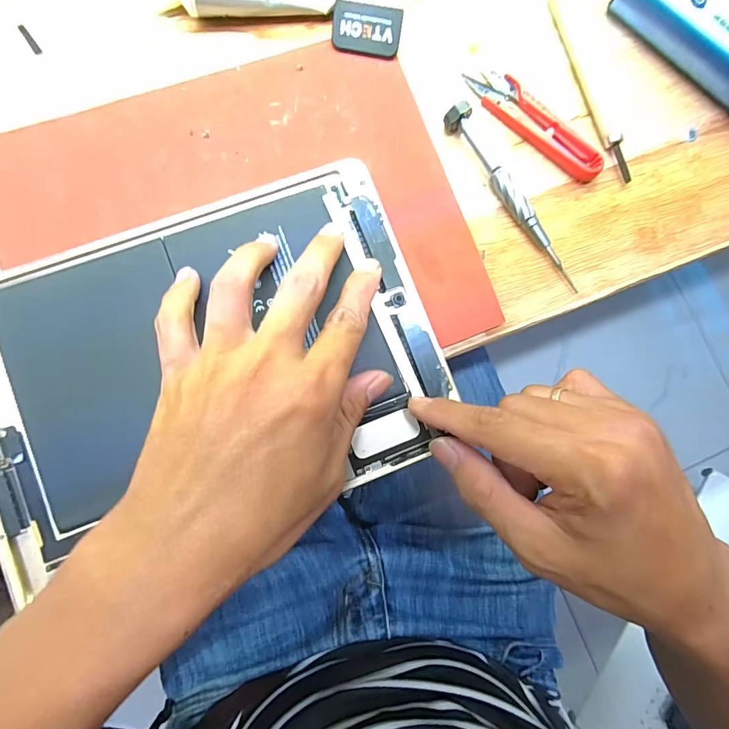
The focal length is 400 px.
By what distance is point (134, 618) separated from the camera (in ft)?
0.45

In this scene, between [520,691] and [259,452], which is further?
[520,691]

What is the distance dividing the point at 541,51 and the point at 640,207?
0.382 feet

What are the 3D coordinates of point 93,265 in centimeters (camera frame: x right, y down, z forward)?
(-13.9, -5.1, 20.4)

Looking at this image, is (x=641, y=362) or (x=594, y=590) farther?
(x=641, y=362)

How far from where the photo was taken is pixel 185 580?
0.14 m

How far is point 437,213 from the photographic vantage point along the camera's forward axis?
0.758 ft

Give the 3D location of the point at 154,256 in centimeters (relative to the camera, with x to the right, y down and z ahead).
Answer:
(-11.1, -5.7, 21.1)

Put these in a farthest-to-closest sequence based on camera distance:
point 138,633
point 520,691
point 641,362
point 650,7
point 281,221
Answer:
1. point 641,362
2. point 520,691
3. point 650,7
4. point 281,221
5. point 138,633

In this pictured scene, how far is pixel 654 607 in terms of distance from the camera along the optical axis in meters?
0.16

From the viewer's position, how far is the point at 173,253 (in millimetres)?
213

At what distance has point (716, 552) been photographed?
0.571ft

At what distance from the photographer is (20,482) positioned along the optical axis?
0.20 m

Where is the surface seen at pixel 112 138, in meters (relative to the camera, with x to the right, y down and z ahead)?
(-0.139, -0.124, 0.217)

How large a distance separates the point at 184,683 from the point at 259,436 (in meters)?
0.34

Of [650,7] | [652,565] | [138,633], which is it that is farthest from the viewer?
[650,7]

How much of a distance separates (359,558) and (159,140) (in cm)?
33.9

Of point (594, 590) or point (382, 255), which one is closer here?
point (594, 590)

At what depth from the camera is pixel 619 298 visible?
100.3 centimetres

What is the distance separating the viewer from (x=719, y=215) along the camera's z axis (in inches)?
10.11

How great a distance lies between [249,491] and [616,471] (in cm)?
13.4

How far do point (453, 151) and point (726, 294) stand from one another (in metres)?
1.47
